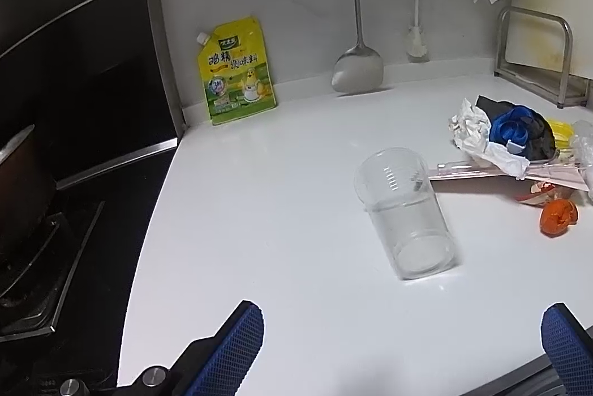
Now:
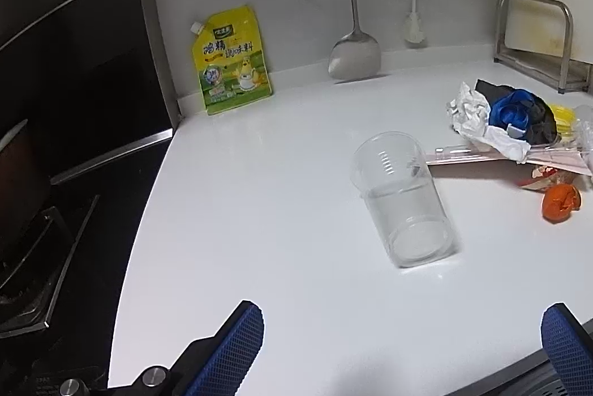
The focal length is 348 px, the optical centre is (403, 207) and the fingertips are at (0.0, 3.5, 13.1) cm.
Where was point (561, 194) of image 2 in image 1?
[559, 209]
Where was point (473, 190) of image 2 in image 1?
[474, 205]
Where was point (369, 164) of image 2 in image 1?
[374, 178]
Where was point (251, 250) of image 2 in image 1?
[256, 259]
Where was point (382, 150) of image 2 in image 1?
[387, 165]
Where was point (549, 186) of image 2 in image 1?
[547, 201]
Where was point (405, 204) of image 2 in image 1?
[408, 218]
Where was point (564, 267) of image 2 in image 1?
[561, 278]
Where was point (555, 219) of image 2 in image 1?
[553, 233]
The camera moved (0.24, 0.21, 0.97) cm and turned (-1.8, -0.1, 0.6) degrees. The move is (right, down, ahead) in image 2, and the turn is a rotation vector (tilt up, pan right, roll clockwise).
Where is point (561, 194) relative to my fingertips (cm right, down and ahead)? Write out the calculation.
Match in image 1: (559, 209)
Lens distortion: too large to triangulate
Estimated depth ≈ 28.4 cm
Right of the camera ≈ 14.0 cm
Down from the camera ≈ -1.1 cm
Offset = (right, down, depth) - fingertips = (14.0, -1.1, 28.4) - (0.0, 3.5, 13.1) = (14.0, -4.6, 15.3) cm
Would the fingertips close on that exact spot? no
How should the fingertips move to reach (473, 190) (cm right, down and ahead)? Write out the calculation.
Match in image 1: (474, 205)
Lens distortion: small
Without the rotation = (474, 205) rotated by (1.8, 0.1, -0.6) degrees = (475, 193)
Parallax in y = 193 - 190 = 3 px, too small to triangulate
Estimated depth ≈ 33.4 cm
Right of the camera = (x - centre x) · depth / focal length = (473 - 403) · 33.4 / 348 = 6.7 cm
Down from the camera = (y - centre y) · depth / focal length = (190 - 207) · 33.4 / 348 = -1.6 cm
Offset = (right, down, depth) - fingertips = (6.7, -1.6, 33.4) - (0.0, 3.5, 13.1) = (6.7, -5.1, 20.3) cm
Would the fingertips close on that exact spot? no
